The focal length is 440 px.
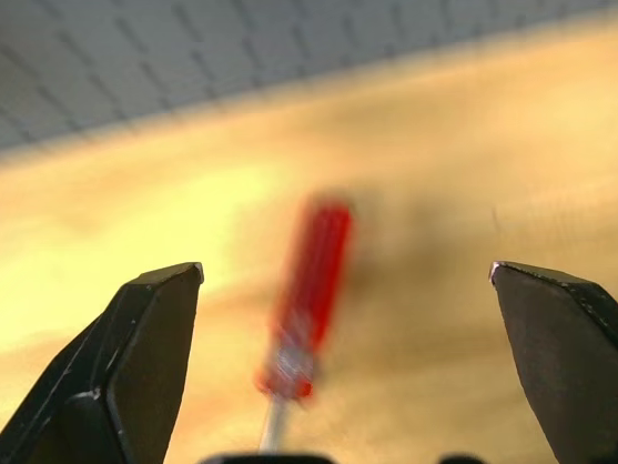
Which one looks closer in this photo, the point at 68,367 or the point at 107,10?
the point at 68,367

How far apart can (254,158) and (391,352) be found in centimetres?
11.1

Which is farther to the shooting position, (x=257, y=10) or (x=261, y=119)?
(x=261, y=119)

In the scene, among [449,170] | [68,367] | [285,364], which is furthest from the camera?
[449,170]

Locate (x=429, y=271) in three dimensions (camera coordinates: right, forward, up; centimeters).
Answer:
(5.2, 18.6, -1.7)

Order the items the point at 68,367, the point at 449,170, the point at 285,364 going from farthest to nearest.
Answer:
1. the point at 449,170
2. the point at 285,364
3. the point at 68,367

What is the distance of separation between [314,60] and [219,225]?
0.315ft

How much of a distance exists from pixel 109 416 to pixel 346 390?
0.404ft

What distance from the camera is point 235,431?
169 millimetres

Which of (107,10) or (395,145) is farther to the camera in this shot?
(395,145)

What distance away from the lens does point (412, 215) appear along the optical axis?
0.643 feet

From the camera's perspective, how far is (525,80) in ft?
0.712

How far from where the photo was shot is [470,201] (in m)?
0.196

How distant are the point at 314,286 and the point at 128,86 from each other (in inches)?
5.27

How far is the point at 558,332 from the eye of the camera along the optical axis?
0.077 m

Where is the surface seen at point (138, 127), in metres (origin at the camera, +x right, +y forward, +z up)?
(-0.090, 0.230, 0.055)

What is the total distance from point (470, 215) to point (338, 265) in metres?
0.065

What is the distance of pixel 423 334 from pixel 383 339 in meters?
0.016

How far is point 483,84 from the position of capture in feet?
0.716

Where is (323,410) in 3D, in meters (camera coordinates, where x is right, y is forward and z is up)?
(0.006, 0.169, -0.070)

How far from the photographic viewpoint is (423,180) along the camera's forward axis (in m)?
0.202

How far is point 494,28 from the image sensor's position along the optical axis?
8.79 inches

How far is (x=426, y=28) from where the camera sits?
0.215 metres
